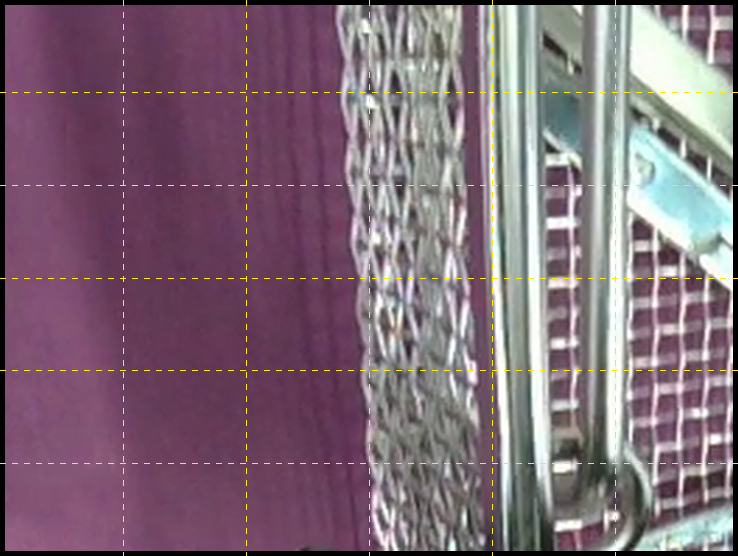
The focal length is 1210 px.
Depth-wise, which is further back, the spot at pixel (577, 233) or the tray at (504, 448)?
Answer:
The spot at pixel (577, 233).
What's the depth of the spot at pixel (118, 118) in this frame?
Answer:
16.9 centimetres.
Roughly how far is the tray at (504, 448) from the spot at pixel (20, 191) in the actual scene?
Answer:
8.0 centimetres.
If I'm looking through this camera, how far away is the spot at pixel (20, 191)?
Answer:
16.7 centimetres.
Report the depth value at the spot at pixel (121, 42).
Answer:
16.8 centimetres.
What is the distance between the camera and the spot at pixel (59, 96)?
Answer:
16.7 centimetres.
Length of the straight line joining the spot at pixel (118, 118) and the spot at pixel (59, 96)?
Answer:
0.8 centimetres.
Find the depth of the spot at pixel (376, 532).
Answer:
18.3 centimetres.
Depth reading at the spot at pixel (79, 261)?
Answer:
17.0 centimetres.
